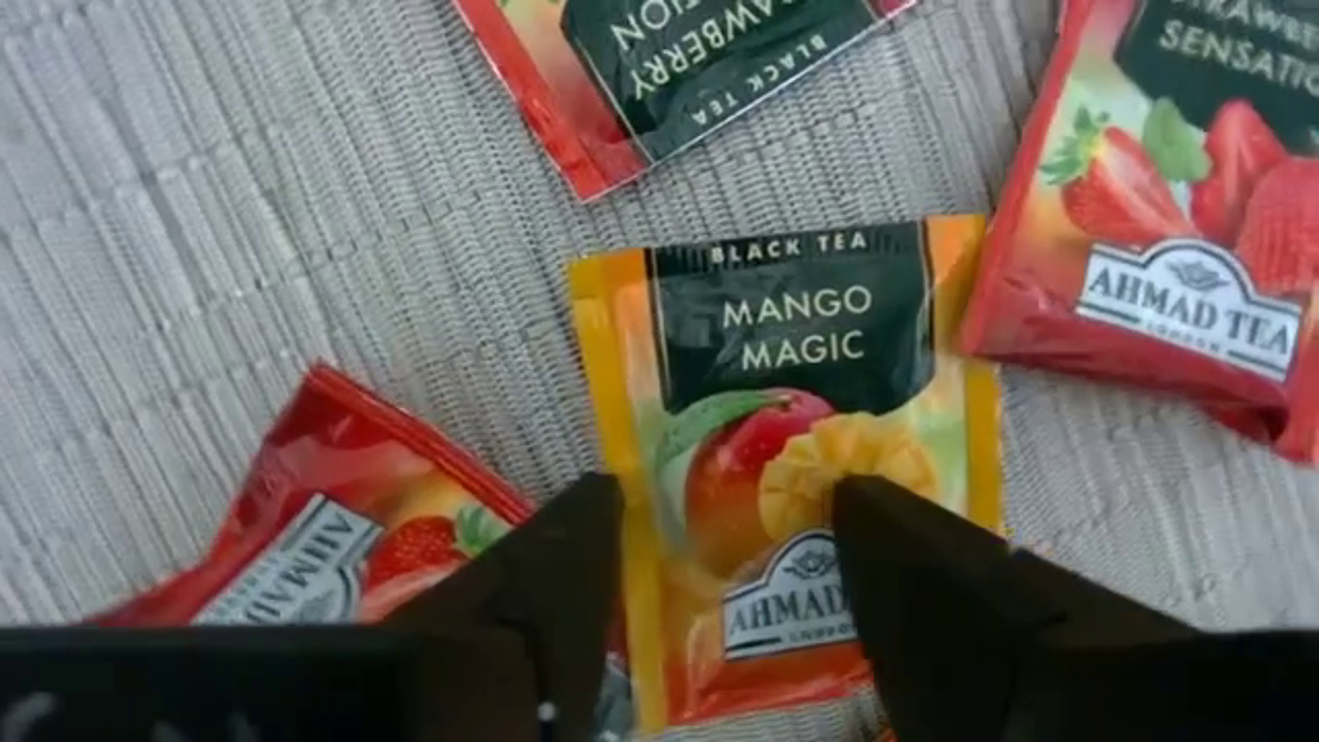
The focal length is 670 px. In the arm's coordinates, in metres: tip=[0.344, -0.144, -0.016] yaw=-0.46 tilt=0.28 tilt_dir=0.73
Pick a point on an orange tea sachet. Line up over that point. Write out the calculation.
Orange tea sachet: at (780, 380)
Spot straight below the gripper: (727, 489)
Error right in the picture ~ 0.005 m
Error up in the picture ~ 0.018 m
Picture right, in the arm's axes = (cos(yaw), sin(yaw)) = (cos(-0.46), sin(-0.46)) = (0.896, -0.444)
Picture up, in the arm's axes = (-sin(yaw), cos(yaw)) = (0.444, 0.896)
Move = error right * picture right + error up * picture up = 0.005 * (0.896, -0.444) + 0.018 * (0.444, 0.896) = (0.012, 0.014) m
Target = tip + move = (0.344, -0.144) + (0.012, 0.014) = (0.356, -0.130) m
Distance to move = sqrt(0.012**2 + 0.014**2) = 0.018 m
Already lined up (within 0.02 m)? 0.018 < 0.02, so yes
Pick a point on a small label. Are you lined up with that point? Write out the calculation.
Small label: at (1169, 291)
Spot straight below the gripper: (727, 489)
Error right in the picture ~ 0.060 m
Error up in the picture ~ 0.032 m
Picture right, in the arm's axes = (cos(yaw), sin(yaw)) = (cos(-0.46), sin(-0.46)) = (0.896, -0.444)
Picture up, in the arm's axes = (-sin(yaw), cos(yaw)) = (0.444, 0.896)
Move = error right * picture right + error up * picture up = 0.060 * (0.896, -0.444) + 0.032 * (0.444, 0.896) = (0.068, 0.002) m
Target = tip + move = (0.344, -0.144) + (0.068, 0.002) = (0.412, -0.142) m
Distance to move = sqrt(0.068**2 + 0.002**2) = 0.068 m
Lined up (within 0.02 m)? 0.068 >= 0.02, so no
